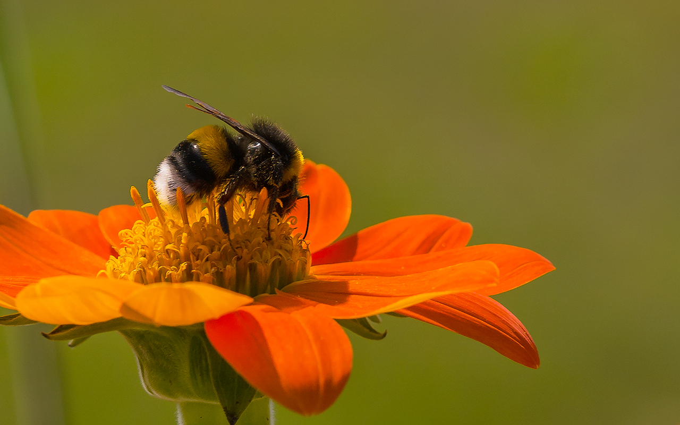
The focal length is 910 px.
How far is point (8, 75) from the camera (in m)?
0.103
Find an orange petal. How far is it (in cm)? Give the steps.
Position in the image: (499, 254)
Edge pixels: (311, 269), (550, 264)
Span in the image = √((550 - 311)² + (269 - 264)²) = 239 px
Physical span ≈ 2.6 cm
Depth = focal length · physical span / span in the image = 910 · 2.6 / 239 = 9.9 cm
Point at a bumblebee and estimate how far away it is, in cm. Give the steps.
Position in the image: (232, 164)
Edge pixels: (164, 159), (300, 170)
Span in the image = √((300 - 164)² + (170 - 159)²) = 136 px
Physical span ≈ 1.5 cm
Depth = focal length · physical span / span in the image = 910 · 1.5 / 136 = 10.0 cm
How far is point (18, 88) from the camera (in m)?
0.104
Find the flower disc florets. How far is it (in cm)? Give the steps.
Position in the image: (211, 247)
Edge pixels: (123, 241), (308, 252)
Span in the image = √((308 - 123)² + (252 - 241)²) = 185 px
Physical span ≈ 2.0 cm
Depth = focal length · physical span / span in the image = 910 · 2.0 / 185 = 9.8 cm
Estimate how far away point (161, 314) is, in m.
0.074
